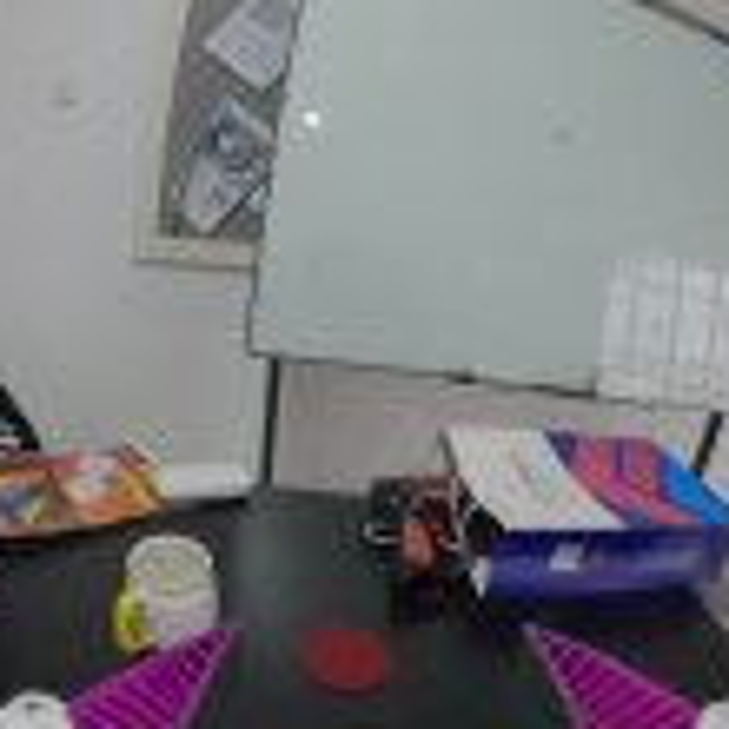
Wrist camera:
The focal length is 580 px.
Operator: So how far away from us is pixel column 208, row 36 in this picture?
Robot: The depth at pixel column 208, row 36 is 1.250 m.
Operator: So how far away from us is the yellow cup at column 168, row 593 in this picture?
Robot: The depth at the yellow cup at column 168, row 593 is 0.464 m.
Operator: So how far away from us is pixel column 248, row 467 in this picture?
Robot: The depth at pixel column 248, row 467 is 1.634 m.
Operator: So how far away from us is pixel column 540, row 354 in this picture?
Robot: The depth at pixel column 540, row 354 is 1.110 m.
